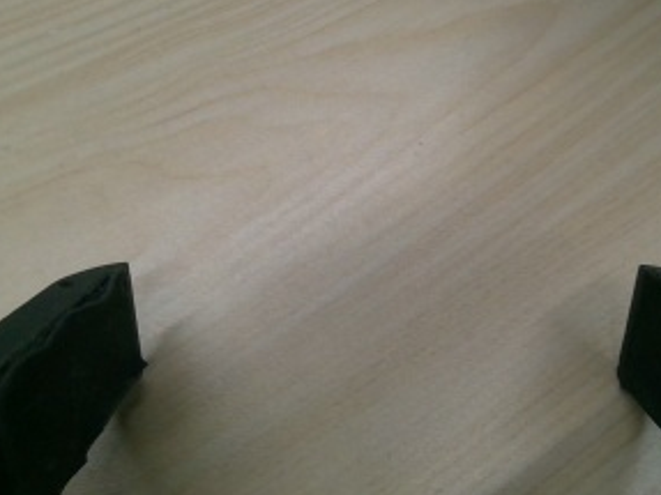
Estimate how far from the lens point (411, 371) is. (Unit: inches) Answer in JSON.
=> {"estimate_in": 3.9}
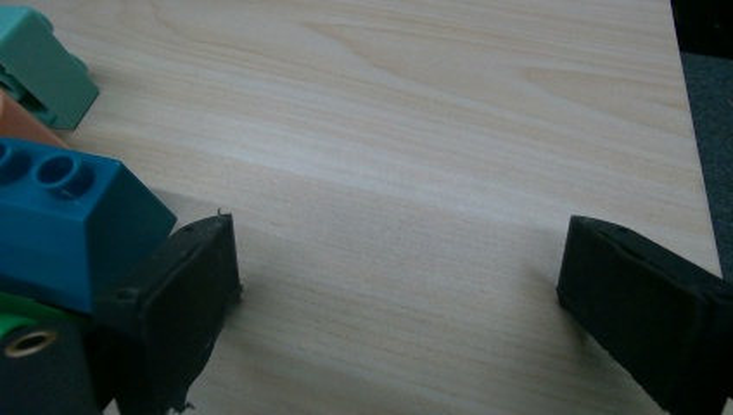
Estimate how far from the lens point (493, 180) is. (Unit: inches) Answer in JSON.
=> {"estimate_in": 4.6}
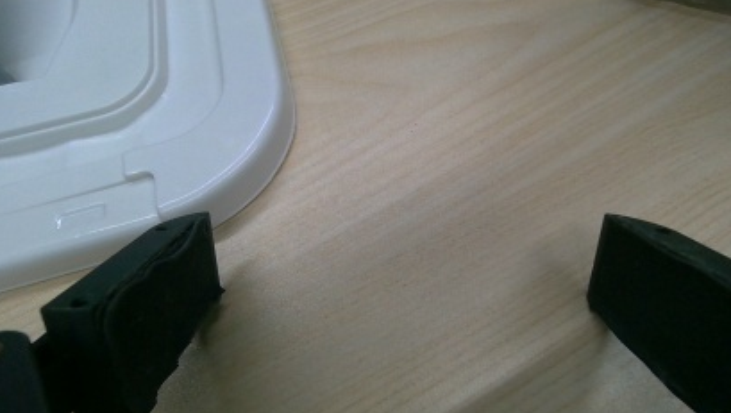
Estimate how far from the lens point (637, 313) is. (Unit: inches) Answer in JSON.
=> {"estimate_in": 2.9}
